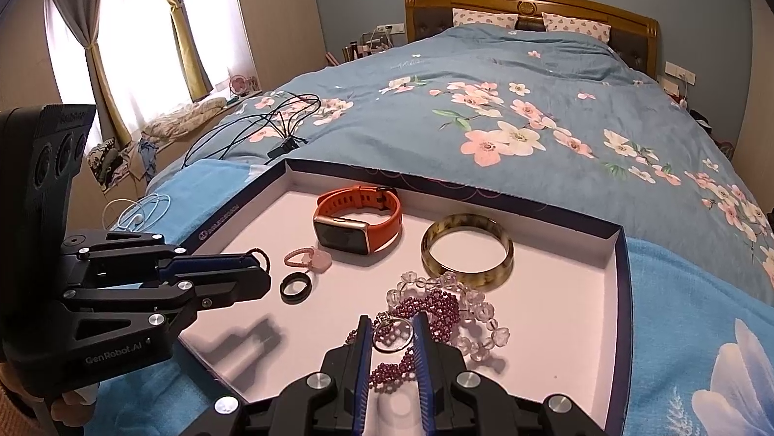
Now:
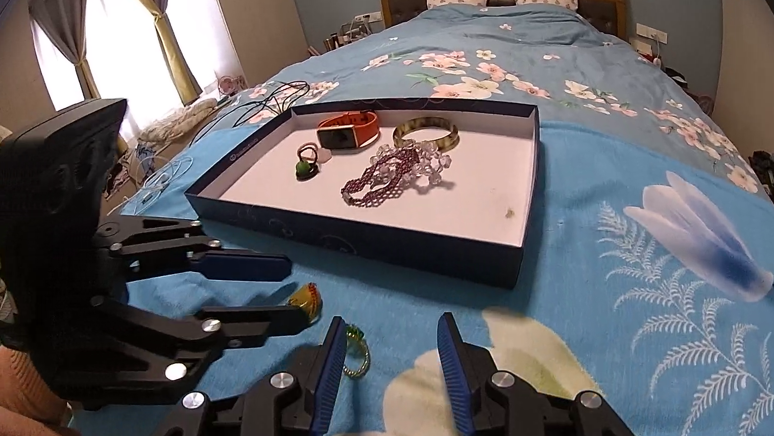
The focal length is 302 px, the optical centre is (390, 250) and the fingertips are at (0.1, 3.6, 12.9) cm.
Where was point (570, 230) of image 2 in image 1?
out of view
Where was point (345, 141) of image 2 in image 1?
[353, 239]
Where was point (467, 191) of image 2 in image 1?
[522, 378]
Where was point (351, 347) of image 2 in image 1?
out of view
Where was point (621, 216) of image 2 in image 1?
[689, 414]
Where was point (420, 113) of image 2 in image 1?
[461, 207]
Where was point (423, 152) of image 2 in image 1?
[464, 301]
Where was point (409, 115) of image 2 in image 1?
[445, 207]
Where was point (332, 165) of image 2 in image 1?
[333, 279]
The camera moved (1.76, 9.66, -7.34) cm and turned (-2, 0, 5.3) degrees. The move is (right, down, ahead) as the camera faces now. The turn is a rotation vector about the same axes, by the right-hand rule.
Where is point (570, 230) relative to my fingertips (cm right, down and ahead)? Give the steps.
In image 1: out of view, so can't triangulate
Depth ≈ 16.8 cm
Right of the camera ≈ 11.6 cm
Down from the camera ≈ -1.3 cm
From the fingertips = (right, down, depth) - fingertips = (11.6, -1.3, 16.8) - (0.1, 3.6, 12.9) = (11.5, -4.9, 3.9) cm
Is that point where the fingertips would close? no
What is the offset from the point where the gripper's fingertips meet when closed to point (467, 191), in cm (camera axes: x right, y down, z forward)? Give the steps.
In image 1: (522, 378)
Lens distortion: too large to triangulate
Depth ≈ 21.0 cm
Right of the camera ≈ 5.5 cm
Down from the camera ≈ -4.3 cm
From the fingertips = (right, down, depth) - fingertips = (5.5, -4.3, 21.0) - (0.1, 3.6, 12.9) = (5.4, -7.9, 8.1) cm
Is that point where the fingertips would close? no
